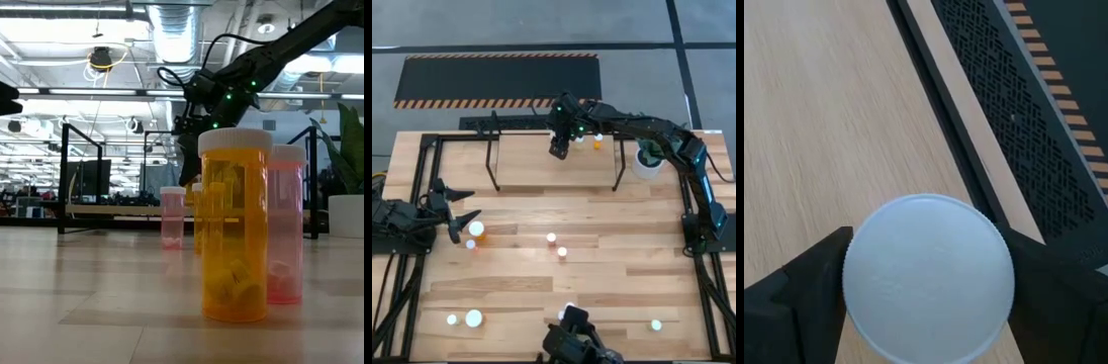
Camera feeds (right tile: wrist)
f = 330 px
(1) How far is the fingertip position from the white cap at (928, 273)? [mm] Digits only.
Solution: 31
